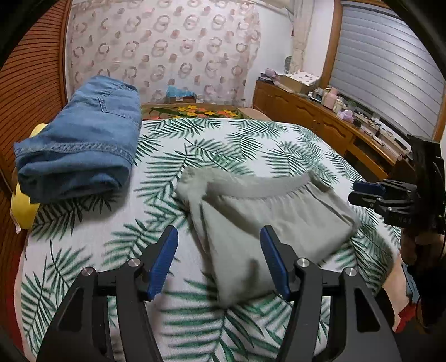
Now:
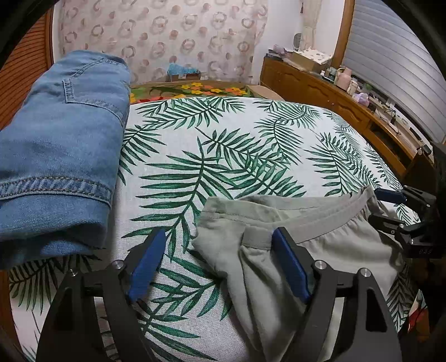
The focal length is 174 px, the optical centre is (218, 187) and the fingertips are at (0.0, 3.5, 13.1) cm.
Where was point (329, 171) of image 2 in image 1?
[279, 164]
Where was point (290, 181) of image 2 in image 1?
[243, 168]
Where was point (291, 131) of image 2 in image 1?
[254, 140]
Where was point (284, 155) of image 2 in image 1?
[243, 154]
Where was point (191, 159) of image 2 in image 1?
[179, 154]
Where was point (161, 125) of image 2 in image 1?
[161, 135]
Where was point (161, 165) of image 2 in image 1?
[160, 157]
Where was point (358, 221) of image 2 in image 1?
[297, 193]
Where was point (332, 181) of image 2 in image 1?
[281, 170]
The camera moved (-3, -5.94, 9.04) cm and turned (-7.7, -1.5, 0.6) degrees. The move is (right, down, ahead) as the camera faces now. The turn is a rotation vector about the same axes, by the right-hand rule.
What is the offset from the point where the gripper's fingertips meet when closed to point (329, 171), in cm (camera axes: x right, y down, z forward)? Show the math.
Same point in image 1: (279, 164)
Lens distortion: too large to triangulate
Estimated depth ~ 19.6 cm
Right of the camera ~ 14.6 cm
Down from the camera ~ -2.2 cm
Offset = (right, down, depth) - fingertips = (14.6, -2.2, 19.6) - (0.0, 3.5, 13.1) = (14.6, -5.7, 6.5) cm
Is that point where the fingertips would close? no
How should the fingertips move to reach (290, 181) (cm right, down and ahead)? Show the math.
Same point in image 1: (243, 168)
Lens distortion: too large to triangulate
Estimated depth ~ 17.2 cm
Right of the camera ~ 7.6 cm
Down from the camera ~ -0.7 cm
Offset = (right, down, depth) - fingertips = (7.6, -0.7, 17.2) - (0.0, 3.5, 13.1) = (7.6, -4.2, 4.1) cm
Is that point where the fingertips would close? no
